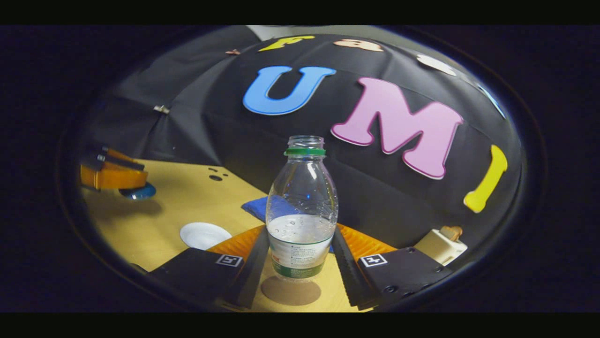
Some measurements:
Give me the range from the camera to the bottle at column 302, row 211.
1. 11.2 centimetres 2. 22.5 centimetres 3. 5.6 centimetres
1. 11.2 centimetres
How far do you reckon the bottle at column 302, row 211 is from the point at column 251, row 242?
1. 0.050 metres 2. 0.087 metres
1. 0.050 metres
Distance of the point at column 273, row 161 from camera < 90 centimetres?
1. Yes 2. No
1. Yes
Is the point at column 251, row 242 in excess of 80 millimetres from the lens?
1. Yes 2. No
1. Yes
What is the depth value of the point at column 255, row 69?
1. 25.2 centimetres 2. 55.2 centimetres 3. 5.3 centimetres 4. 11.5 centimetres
2. 55.2 centimetres
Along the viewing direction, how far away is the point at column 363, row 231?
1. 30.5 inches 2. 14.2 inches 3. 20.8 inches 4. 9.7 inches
3. 20.8 inches
